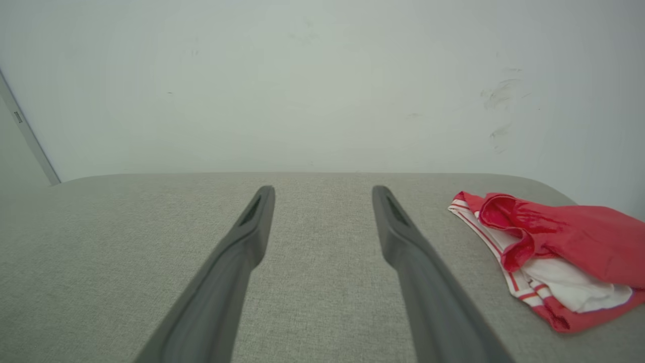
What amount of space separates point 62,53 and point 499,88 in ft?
3.886

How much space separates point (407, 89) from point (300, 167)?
347mm

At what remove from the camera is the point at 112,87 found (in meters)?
0.703

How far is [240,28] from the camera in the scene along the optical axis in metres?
0.581

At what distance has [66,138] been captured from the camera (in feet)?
2.693

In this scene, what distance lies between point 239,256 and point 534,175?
79.9cm

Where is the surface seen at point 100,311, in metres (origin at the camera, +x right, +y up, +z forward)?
(-0.219, -0.133, 0.232)

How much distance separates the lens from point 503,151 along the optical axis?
0.610 meters

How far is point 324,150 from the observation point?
2.244 ft

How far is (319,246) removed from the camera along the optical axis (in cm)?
29.3

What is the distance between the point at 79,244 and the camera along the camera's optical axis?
0.326 meters

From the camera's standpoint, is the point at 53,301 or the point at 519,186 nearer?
the point at 53,301

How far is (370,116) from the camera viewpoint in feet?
2.055

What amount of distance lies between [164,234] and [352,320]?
276 millimetres

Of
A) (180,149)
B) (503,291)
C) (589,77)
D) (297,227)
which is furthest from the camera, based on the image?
(180,149)

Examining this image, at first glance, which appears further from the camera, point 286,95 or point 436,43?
point 286,95

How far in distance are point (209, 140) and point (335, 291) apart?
0.637 m

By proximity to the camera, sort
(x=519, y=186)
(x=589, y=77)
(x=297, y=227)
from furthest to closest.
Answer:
(x=589, y=77)
(x=519, y=186)
(x=297, y=227)

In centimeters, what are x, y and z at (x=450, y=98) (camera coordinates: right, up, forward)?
(30.7, 19.1, 57.9)

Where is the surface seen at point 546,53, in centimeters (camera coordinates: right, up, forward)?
(49.0, 27.0, 50.8)

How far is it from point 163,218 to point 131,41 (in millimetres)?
564

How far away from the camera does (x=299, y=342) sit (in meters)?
0.199

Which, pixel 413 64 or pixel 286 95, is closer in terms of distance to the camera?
pixel 413 64
